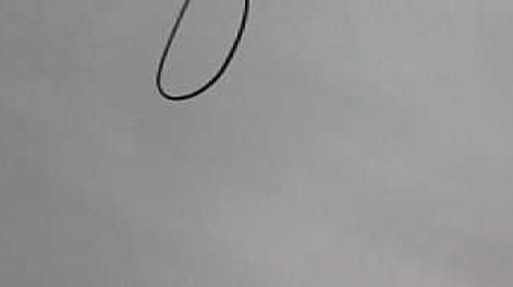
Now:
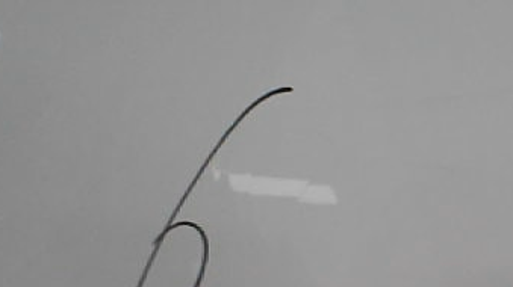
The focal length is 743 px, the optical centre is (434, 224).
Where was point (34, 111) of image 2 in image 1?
out of view
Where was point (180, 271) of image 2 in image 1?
[218, 24]
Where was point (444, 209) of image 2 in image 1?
out of view
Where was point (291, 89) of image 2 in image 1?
out of view
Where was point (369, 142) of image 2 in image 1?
out of view
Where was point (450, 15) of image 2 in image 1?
out of view
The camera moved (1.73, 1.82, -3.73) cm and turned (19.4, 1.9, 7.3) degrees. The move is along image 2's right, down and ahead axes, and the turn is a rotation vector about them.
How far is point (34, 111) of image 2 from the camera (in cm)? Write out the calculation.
Match in image 1: out of view, so can't triangulate
Depth by eye ≈ 48.2 cm
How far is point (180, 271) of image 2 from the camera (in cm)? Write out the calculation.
Match in image 1: (218, 24)
Lens distortion: small
Corrected for the turn = (218, 24) rotated by (-19.4, -1.9, -7.3) degrees = (189, 309)
Shift in y = 309 - 271 = 38 px
Pixels from centre = 309 - 224 = 85 px
Depth = (focal length × move down - pixels from centre × move ahead) / shift = (743 × 1.82 - 85 × (-3.73)) / 38 = (1352.26 - (-317.05)) / 38 = 1669.31 / 38 = 43.9 cm
